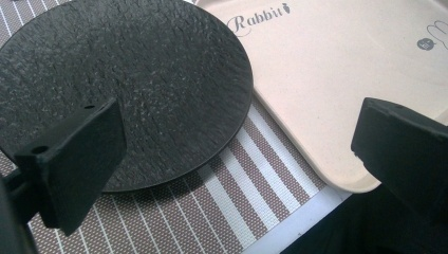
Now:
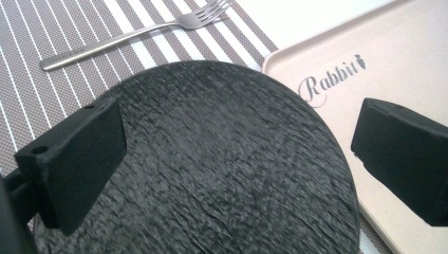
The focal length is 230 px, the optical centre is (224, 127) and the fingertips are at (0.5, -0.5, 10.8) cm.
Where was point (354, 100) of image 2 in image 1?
[275, 34]
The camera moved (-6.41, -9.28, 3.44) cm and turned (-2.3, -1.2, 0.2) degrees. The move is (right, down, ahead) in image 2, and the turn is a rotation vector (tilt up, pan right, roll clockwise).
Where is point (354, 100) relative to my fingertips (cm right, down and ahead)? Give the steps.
In image 1: (275, 34)
Lens distortion: small
Corrected for the turn = (275, 34) rotated by (2.3, 1.2, -0.2) degrees = (281, 22)
Parallax in y = 22 − 100 = -78 px
Pixels from centre = 22 − 127 = -105 px
Depth = (focal length × move down − pixels from centre × move ahead) / parallax = (230 × (-9.28) − (-105) × 3.44) / (-78) = (-2134.4 − (-361.2)) / (-78) = -1773.2 / (-78) = 22.7 cm
Right of the camera ≈ 13.0 cm
Down from the camera ≈ -2.7 cm
Offset = (right, down, depth) − fingertips = (13.0, -2.7, 22.7) − (0.5, -0.5, 10.8) = (12.5, -2.2, 11.9) cm
Between the fingers? no
